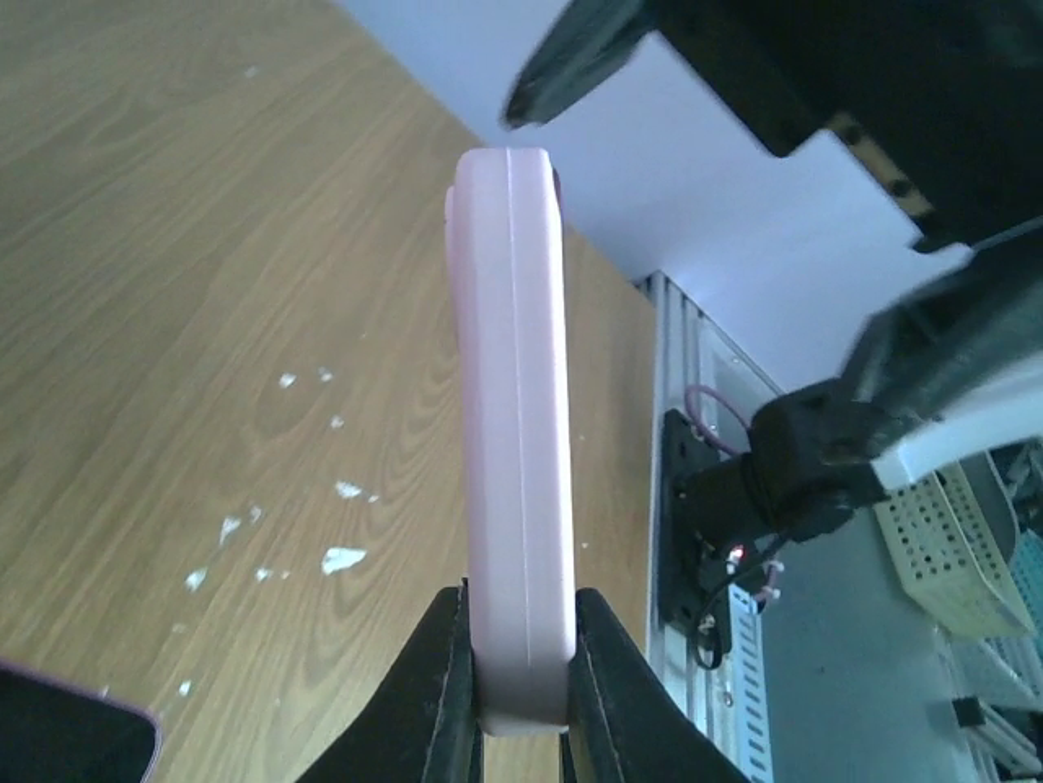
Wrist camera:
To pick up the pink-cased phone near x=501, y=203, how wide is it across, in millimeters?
Something like 11 millimeters.
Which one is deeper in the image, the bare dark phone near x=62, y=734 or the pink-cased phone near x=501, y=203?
That's the bare dark phone.
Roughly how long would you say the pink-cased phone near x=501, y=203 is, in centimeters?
Around 6.5 centimeters, longest side.
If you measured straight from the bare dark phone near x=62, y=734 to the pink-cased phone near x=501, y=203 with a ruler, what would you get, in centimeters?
They're about 21.9 centimeters apart.
